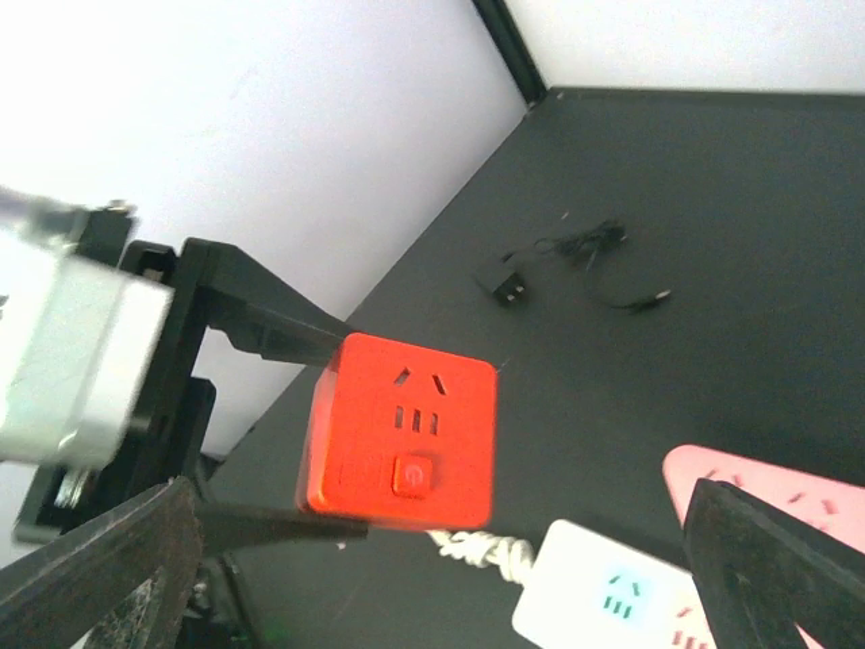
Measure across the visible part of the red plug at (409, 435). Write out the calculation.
Actual size ~ 6.5 cm
Opposite edges: (311, 418), (493, 451)
Size in pixels = sqrt((493 - 311)**2 + (451 - 418)**2) = 185 px
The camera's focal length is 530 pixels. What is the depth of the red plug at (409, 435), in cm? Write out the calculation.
Distance from the camera = focal length * actual size / size in pixels = 530 * 6.5 / 185 = 18.6 cm
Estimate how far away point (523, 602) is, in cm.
34.8
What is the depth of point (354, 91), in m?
0.67
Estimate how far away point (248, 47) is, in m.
0.59
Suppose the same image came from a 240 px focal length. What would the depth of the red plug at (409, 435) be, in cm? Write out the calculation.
Distance from the camera = focal length * actual size / size in pixels = 240 * 6.5 / 185 = 8.4 cm
